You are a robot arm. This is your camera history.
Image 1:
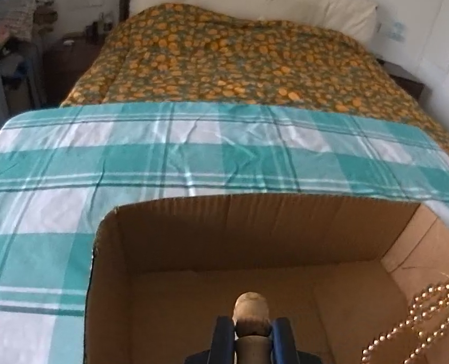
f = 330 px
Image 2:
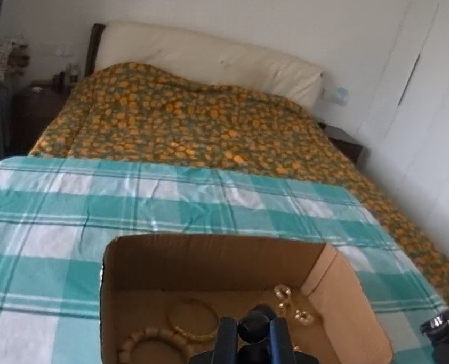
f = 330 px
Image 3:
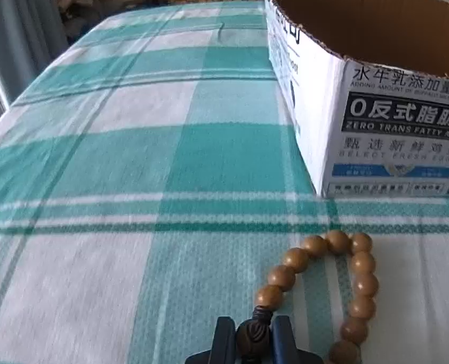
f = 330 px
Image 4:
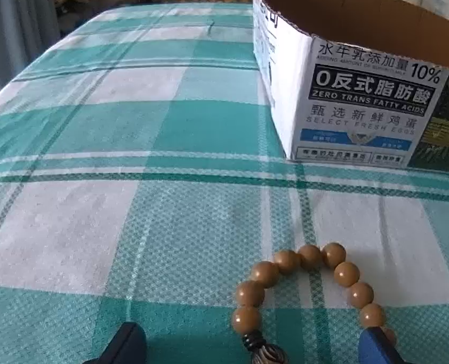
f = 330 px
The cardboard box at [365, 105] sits 0.172 metres from the camera.
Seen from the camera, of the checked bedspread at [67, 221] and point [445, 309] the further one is the checked bedspread at [67, 221].
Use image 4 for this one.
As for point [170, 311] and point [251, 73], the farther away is point [251, 73].
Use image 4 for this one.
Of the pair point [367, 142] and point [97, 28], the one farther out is point [97, 28].
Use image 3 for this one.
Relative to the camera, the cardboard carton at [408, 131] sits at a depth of 0.141 metres.
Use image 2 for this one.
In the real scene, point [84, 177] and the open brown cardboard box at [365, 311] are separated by 0.541 metres, point to point.
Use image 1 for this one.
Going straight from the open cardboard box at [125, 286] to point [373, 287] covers 0.242 metres.
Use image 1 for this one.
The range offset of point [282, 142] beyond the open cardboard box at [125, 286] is 0.243 metres.
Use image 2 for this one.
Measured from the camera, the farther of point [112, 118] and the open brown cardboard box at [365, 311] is point [112, 118].
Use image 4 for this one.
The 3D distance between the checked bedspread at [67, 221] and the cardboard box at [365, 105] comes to 0.173 metres.
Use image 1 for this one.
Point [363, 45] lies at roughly 2.099 metres from the camera.
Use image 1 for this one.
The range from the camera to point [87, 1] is 1.911 metres.
